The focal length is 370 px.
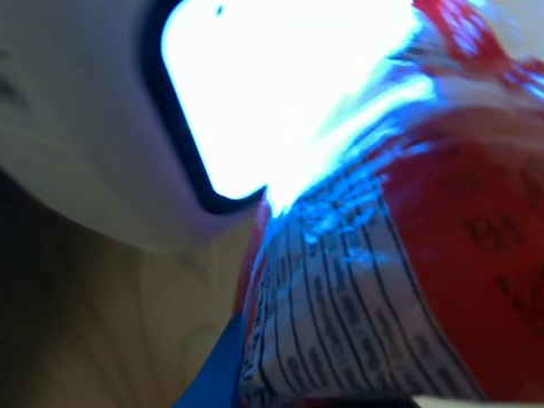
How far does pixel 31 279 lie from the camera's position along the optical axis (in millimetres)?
147

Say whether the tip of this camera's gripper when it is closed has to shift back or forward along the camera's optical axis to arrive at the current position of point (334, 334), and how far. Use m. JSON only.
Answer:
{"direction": "back", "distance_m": 0.037}

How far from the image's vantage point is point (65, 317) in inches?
6.85

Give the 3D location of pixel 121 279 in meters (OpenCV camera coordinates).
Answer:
(-0.080, 0.040, 0.197)

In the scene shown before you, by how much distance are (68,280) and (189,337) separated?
6.29 inches

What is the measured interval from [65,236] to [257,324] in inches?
4.68

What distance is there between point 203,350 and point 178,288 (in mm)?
122

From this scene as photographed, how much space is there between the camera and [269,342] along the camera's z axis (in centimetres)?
6.2

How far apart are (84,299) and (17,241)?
0.056 metres

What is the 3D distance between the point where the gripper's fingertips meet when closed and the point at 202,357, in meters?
0.286

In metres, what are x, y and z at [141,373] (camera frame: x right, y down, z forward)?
(-0.093, 0.120, 0.262)

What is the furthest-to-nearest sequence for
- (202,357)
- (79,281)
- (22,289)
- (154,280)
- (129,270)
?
1. (202,357)
2. (154,280)
3. (129,270)
4. (79,281)
5. (22,289)

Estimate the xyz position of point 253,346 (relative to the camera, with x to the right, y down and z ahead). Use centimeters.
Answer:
(-0.3, 2.5, 6.4)

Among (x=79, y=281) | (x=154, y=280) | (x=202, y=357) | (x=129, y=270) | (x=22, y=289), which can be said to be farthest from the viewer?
(x=202, y=357)

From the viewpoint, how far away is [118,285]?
19.7cm

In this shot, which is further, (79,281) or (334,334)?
(79,281)

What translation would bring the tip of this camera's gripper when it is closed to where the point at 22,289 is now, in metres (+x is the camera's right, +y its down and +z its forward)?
(-0.100, -0.001, 0.051)

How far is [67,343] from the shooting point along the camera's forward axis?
184mm

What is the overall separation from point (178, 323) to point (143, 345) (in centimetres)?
3.3

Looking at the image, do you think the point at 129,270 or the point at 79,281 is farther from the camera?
the point at 129,270

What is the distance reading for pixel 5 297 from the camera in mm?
141

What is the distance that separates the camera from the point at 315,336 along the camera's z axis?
0.059 meters

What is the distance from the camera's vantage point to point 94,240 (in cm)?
16.8

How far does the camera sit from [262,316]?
66 mm

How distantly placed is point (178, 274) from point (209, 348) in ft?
0.476
